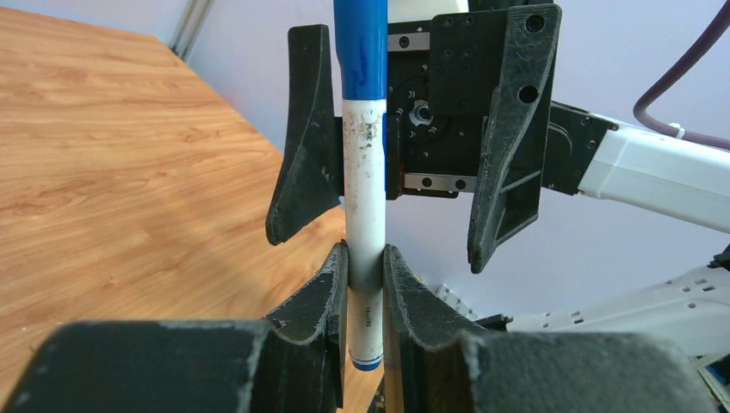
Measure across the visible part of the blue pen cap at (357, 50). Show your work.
True size ~ 1.5 cm
Opposite edges: (337, 50), (386, 50)
Size in the image = 386 - 337 = 49 px
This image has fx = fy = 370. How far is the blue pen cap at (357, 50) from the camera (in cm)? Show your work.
Depth = focal length * true size / size in the image = 370 * 1.5 / 49 = 11.3 cm
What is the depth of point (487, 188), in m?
0.145
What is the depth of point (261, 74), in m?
0.741
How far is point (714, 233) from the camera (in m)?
0.556
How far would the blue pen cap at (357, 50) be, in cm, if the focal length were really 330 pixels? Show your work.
Depth = focal length * true size / size in the image = 330 * 1.5 / 49 = 10.1 cm
